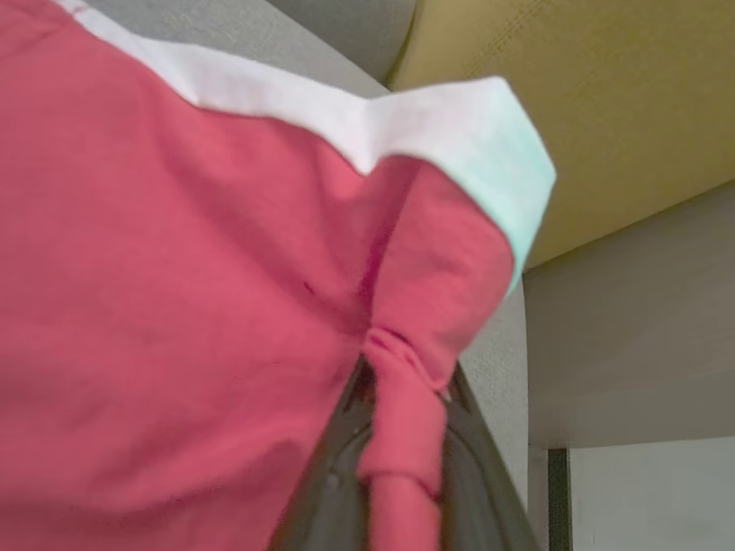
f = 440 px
Which lies at the greater depth: pixel (497, 346) or pixel (94, 23)?
Answer: pixel (497, 346)
hey which is further back, pixel (703, 112) or pixel (612, 205)
Answer: pixel (612, 205)
Compare the depth of pixel (575, 6) and pixel (268, 138); which is closer to the camera?
Answer: pixel (268, 138)
